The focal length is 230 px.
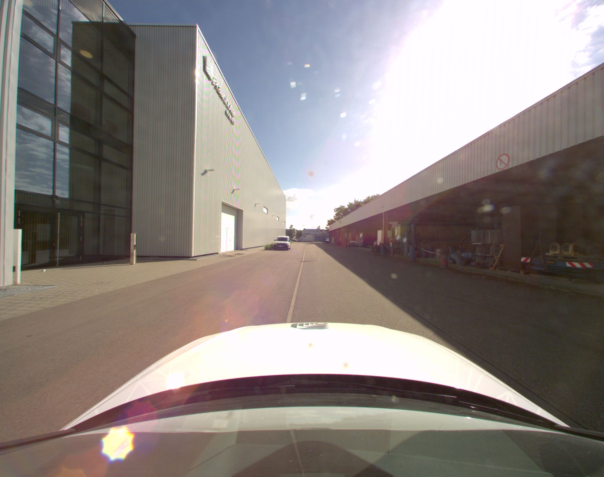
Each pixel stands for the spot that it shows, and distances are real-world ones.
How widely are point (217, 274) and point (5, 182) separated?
224 inches

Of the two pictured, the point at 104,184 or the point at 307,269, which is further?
the point at 104,184

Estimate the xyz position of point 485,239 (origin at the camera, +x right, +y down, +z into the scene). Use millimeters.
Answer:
(8339, 111, 10543)

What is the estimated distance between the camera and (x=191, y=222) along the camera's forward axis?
45.9 ft

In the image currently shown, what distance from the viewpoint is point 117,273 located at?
27.5 ft

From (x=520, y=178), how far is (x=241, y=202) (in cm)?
2265

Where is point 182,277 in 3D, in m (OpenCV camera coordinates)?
(-4.34, 1.40, 7.95)

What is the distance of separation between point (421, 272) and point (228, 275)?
26.2ft

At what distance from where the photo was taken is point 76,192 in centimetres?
1408

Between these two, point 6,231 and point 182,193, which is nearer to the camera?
point 6,231

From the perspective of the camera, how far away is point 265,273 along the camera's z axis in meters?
9.68

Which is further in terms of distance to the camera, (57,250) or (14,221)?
(57,250)

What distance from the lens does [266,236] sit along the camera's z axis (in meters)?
39.1

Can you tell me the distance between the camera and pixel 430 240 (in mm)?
19798

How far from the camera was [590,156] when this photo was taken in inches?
403

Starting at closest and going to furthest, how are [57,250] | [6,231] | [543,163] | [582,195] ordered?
[6,231] < [57,250] < [543,163] < [582,195]

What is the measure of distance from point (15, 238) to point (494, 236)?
16524 millimetres

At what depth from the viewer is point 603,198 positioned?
45.0 ft

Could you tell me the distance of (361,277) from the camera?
27.8 ft

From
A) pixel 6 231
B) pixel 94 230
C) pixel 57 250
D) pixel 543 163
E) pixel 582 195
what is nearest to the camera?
pixel 6 231

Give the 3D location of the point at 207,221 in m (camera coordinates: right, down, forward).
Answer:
(-7.03, -1.09, 16.13)

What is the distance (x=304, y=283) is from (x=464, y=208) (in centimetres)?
2421

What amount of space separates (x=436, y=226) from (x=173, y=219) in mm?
22522
